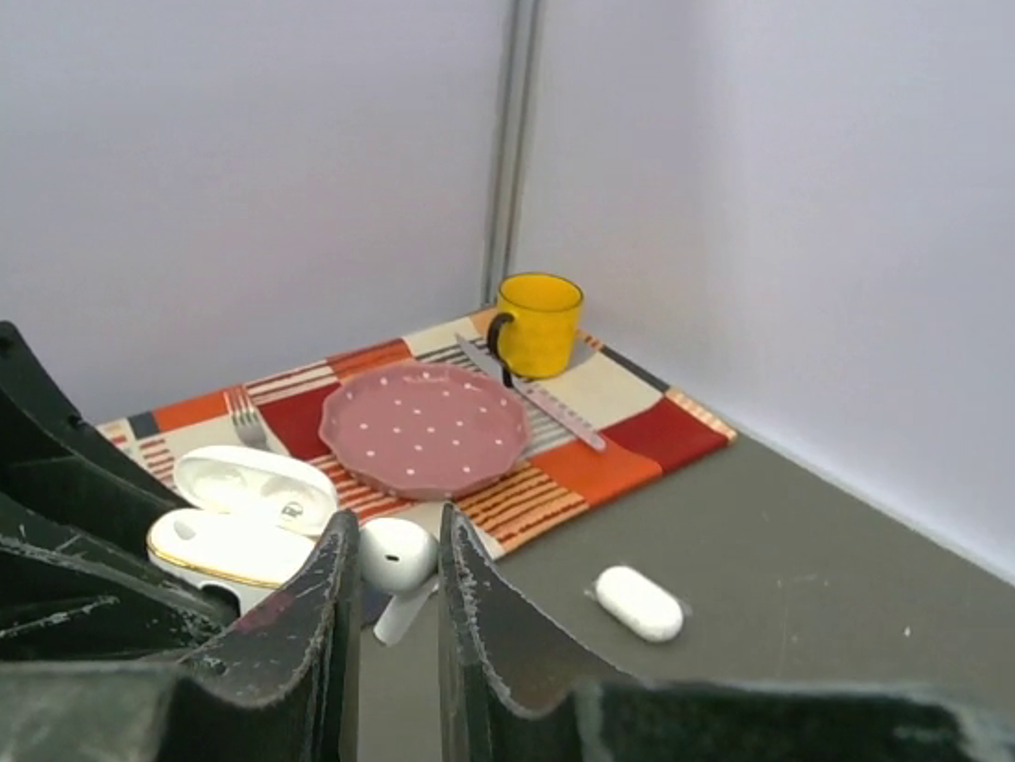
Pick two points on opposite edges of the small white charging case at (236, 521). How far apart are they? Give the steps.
Actual span ~ 4.4 cm
Edge pixels: (199, 587), (275, 453)
Span in pixels = sqrt((275 - 199)**2 + (587 - 453)**2) = 154 px
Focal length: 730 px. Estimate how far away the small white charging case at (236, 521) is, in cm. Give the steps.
Depth = focal length * actual span / span in pixels = 730 * 4.4 / 154 = 20.9 cm
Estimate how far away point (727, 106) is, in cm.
65.4
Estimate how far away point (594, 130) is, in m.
0.774
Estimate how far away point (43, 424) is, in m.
0.227
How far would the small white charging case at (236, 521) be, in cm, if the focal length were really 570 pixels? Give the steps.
Depth = focal length * actual span / span in pixels = 570 * 4.4 / 154 = 16.3 cm
